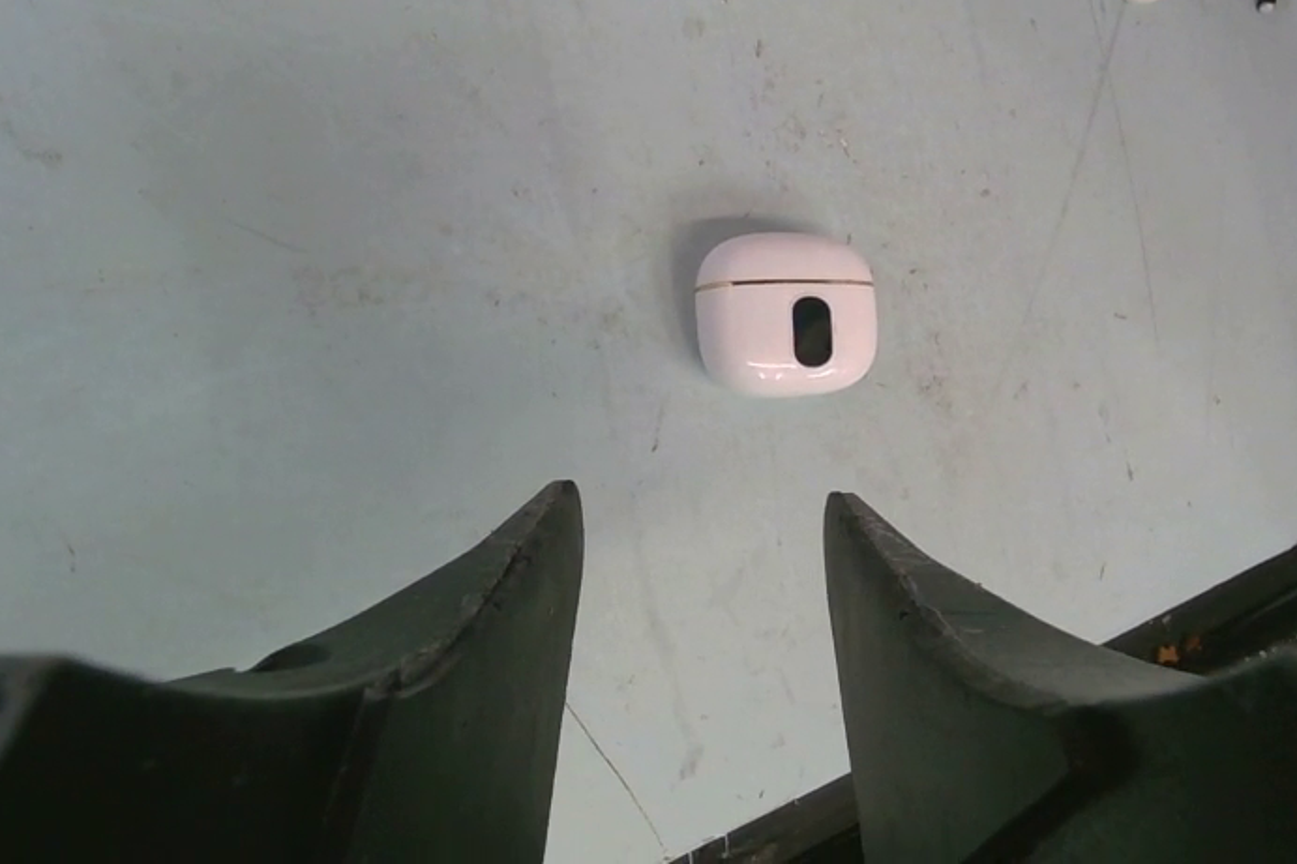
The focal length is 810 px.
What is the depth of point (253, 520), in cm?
18.1
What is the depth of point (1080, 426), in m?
0.290
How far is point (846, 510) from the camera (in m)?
0.137
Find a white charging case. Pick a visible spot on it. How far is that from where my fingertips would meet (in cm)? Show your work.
Where the fingertips would meet: pixel (696, 512), depth ≈ 14.9 cm
White charging case: pixel (784, 287), depth ≈ 21.3 cm
Forward = object depth - fingertip depth = 21.3 - 14.9 = 6.4 cm
Right of the fingertips ≈ 2.2 cm
Down from the fingertips ≈ -5.2 cm
Total distance = sqrt(forward^2 + right^2 + down^2) = sqrt(6.4^2 + 2.2^2 + (-5.2)^2) = 8.5 cm
